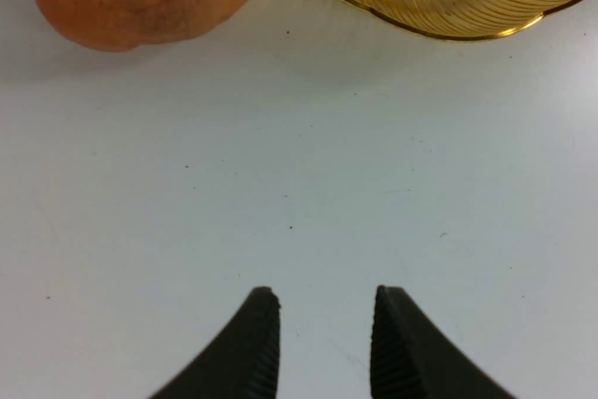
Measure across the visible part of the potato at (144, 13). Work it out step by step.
Actual size ~ 7.7 cm
Opposite edges: (41, 13), (234, 13)
Size in pixels = 234 - 41 = 193 px
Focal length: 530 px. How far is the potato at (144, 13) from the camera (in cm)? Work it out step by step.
Distance = focal length * actual size / size in pixels = 530 * 7.7 / 193 = 21.1 cm
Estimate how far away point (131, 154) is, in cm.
25.5
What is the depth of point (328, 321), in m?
0.278
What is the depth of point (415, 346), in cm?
8.8
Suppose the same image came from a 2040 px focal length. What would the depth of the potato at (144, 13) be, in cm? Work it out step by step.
Distance = focal length * actual size / size in pixels = 2040 * 7.7 / 193 = 81.4 cm
